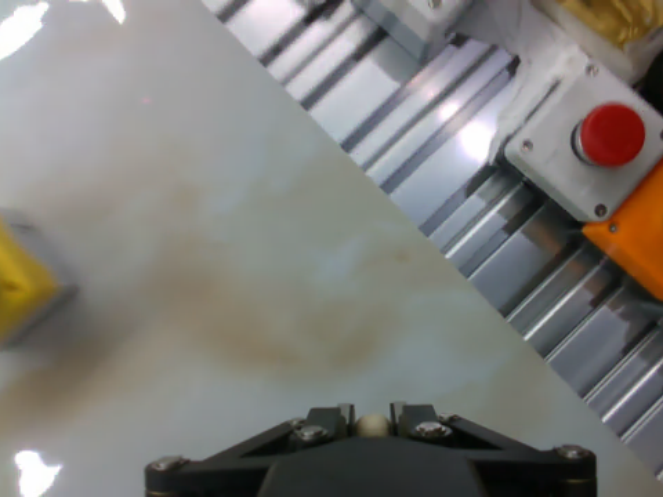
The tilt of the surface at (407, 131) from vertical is 89°.
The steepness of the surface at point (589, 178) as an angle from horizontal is 8°.
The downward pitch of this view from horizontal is 88°.
